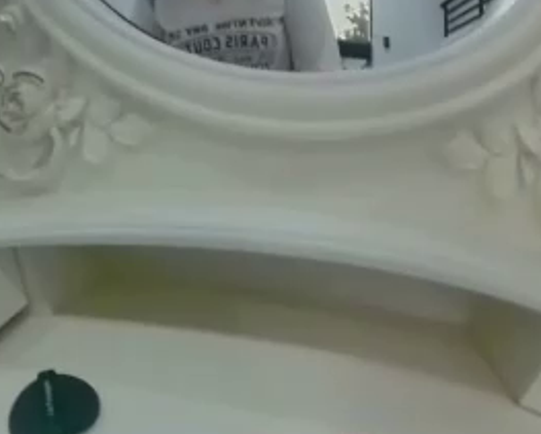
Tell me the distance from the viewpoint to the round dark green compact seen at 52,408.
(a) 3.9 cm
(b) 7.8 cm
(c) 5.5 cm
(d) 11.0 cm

(d)

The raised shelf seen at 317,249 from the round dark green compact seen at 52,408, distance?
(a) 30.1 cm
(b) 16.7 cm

(b)

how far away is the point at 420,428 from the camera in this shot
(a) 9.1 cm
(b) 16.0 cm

(b)

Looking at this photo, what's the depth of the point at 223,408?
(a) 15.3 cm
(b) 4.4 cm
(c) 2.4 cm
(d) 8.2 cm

(a)

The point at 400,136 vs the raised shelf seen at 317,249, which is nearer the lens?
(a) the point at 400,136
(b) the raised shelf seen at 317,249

(b)

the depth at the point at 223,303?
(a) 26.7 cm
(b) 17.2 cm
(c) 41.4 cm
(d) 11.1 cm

(a)

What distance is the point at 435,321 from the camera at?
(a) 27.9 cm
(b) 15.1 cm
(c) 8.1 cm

(a)

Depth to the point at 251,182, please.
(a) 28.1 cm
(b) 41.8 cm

(a)

